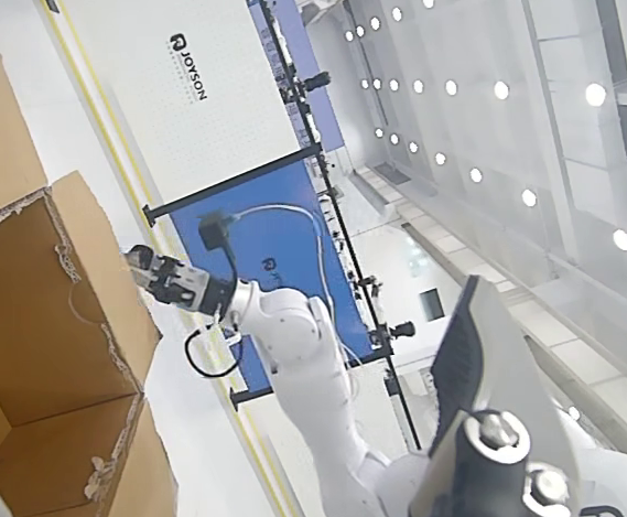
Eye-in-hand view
Operator: What's the depth to the spot at 312,273?
Robot: 3.41 m.
Operator: What's the distance to the spot at 69,189 from the camera position?
Robot: 0.49 m.
Operator: Need the camera-distance difference: the spot at 450,58 minus the spot at 219,171.
Robot: 4.35 m.
